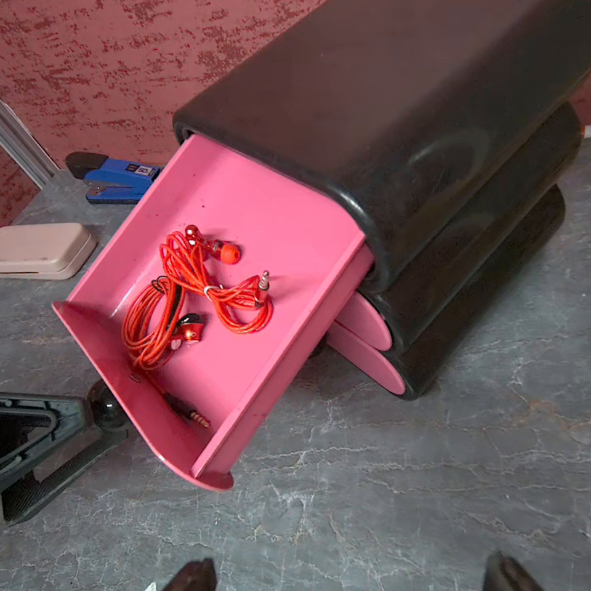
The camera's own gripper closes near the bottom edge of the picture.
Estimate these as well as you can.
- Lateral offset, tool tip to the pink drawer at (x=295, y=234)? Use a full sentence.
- Compared with the fingertips, the pink drawer at (x=295, y=234) sits off to the side by 3.1 centimetres left.
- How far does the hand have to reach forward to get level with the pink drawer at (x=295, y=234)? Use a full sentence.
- The along-axis distance from the fingertips to the pink drawer at (x=295, y=234) works out to 18.9 centimetres.
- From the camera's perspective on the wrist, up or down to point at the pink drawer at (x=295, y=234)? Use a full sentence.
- In this camera frame, the fingers aim at the pink drawer at (x=295, y=234) once they move up.
